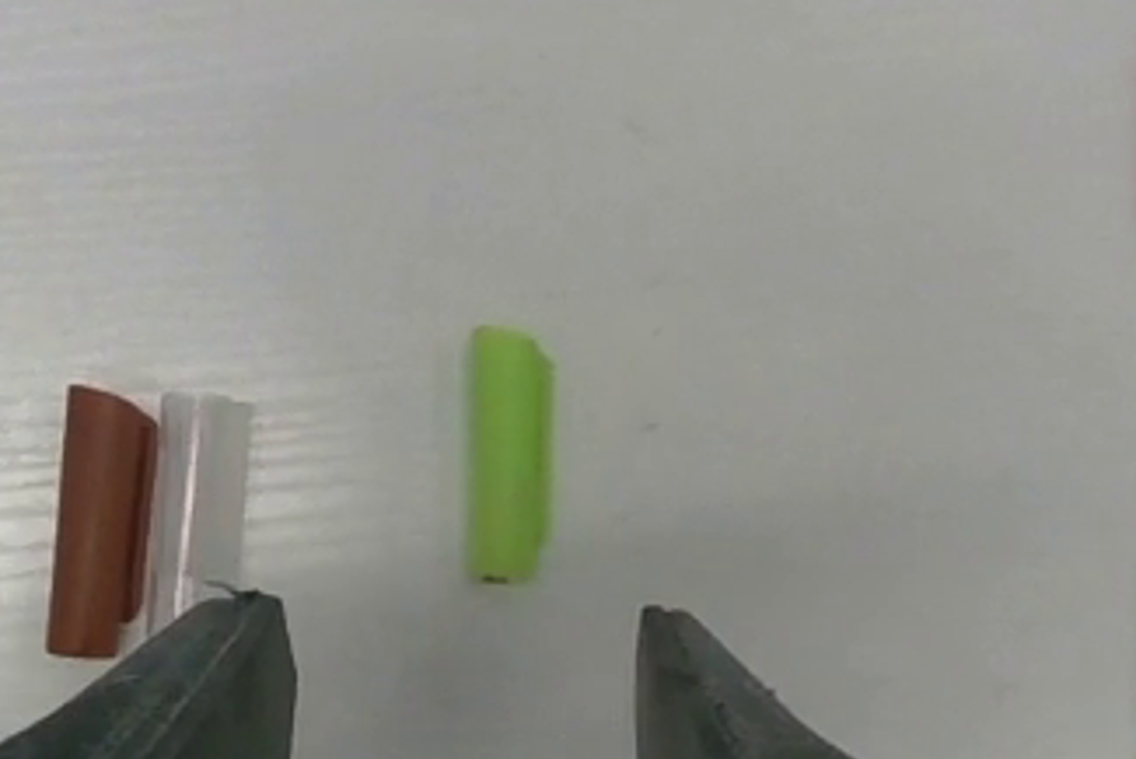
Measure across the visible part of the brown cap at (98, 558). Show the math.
Real size ≈ 4.0 cm
Edges: (90, 654), (113, 396)
Size in the image = √((113 - 90)² + (654 - 396)²) = 259 px
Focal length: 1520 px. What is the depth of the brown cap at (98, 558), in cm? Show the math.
Distance = focal length · real size / size in the image = 1520 · 4.0 / 259 = 23.5 cm
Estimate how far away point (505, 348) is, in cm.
24.8
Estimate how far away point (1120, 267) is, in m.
0.285
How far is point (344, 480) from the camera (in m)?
0.250
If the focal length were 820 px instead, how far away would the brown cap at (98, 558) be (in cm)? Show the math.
Distance = focal length · real size / size in the image = 820 · 4.0 / 259 = 12.7 cm
